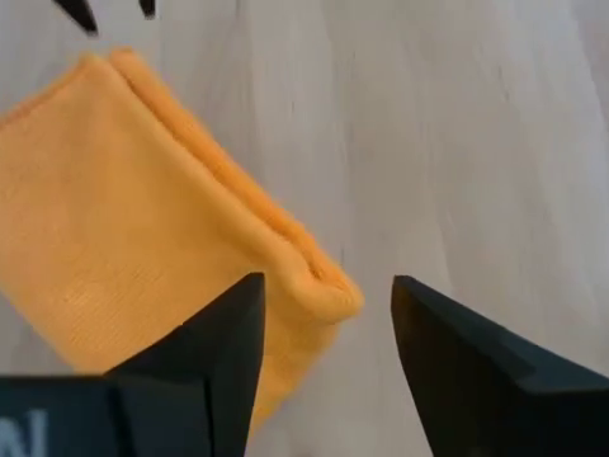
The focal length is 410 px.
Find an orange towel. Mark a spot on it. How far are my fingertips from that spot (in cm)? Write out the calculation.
Where the fingertips would meet: at (335, 300), depth: about 10.9 cm
Orange towel: at (117, 216), depth: about 17.2 cm
Ahead = object depth - fingertip depth = 17.2 - 10.9 = 6.3 cm
Right of the fingertips: about -8.5 cm
Down from the fingertips: about -2.4 cm
Total distance = sqrt(ahead^2 + right^2 + down^2) = sqrt(6.3^2 + (-8.5)^2 + (-2.4)^2) = 10.8 cm
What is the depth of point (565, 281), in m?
0.230
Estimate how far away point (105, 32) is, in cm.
20.0
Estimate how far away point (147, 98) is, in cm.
18.2
